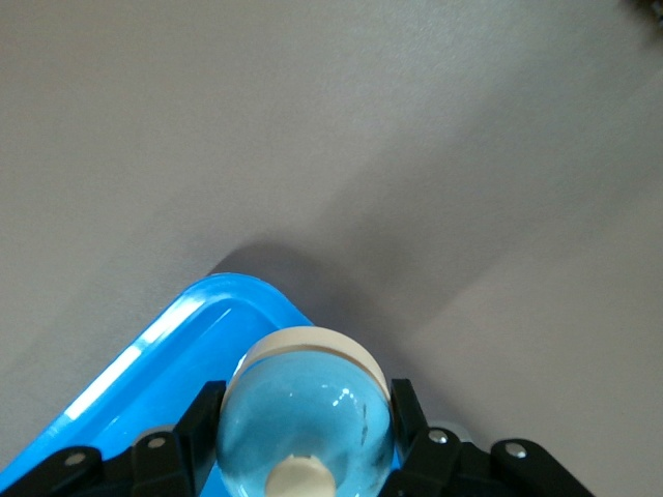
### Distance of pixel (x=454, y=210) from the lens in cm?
22.3 cm

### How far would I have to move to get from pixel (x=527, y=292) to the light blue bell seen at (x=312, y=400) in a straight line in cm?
16.7 cm

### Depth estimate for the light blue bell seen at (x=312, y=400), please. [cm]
11.5 cm

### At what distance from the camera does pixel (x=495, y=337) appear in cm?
23.6 cm

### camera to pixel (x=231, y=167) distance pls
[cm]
22.0 cm

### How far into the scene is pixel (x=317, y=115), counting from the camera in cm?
21.4 cm

